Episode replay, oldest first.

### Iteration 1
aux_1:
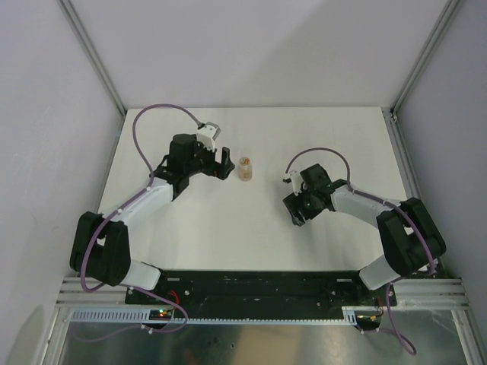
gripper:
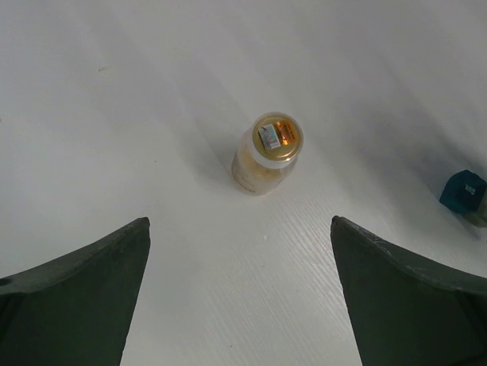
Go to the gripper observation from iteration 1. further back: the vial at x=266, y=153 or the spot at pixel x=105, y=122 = The spot at pixel x=105, y=122
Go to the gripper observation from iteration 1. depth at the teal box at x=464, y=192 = 31.7 cm

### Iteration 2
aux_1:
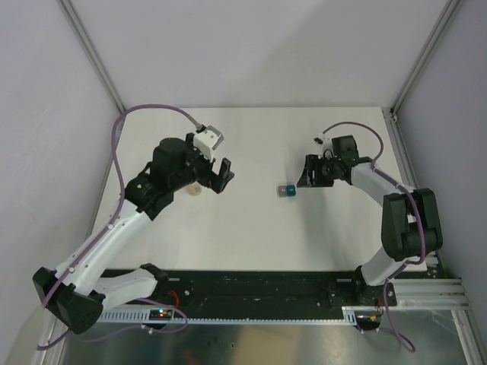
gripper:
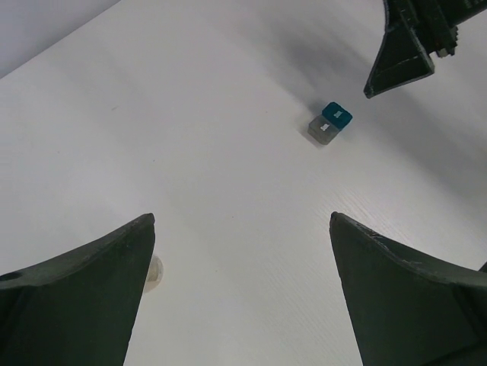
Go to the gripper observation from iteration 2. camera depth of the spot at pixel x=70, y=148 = 45.2 cm
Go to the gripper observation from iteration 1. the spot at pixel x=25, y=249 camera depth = 26.8 cm
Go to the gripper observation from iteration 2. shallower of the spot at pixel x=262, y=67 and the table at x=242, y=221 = The table at x=242, y=221
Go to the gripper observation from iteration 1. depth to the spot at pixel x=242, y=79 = 33.8 cm
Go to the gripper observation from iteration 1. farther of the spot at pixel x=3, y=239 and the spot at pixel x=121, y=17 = The spot at pixel x=121, y=17
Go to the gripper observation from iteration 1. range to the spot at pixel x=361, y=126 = 34.4 cm
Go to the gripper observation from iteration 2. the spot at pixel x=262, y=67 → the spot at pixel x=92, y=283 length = 45.3 cm
